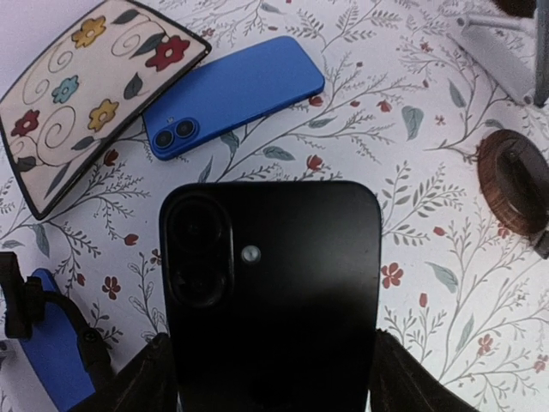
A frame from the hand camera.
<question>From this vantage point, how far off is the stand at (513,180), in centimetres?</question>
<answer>17.6</answer>
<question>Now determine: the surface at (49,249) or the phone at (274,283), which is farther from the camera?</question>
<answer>surface at (49,249)</answer>
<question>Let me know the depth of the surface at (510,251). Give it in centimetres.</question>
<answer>17.3</answer>
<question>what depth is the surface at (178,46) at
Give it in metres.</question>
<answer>0.228</answer>
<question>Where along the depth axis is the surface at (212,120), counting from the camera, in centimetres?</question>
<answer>21.1</answer>
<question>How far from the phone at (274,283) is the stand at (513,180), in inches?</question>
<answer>8.4</answer>
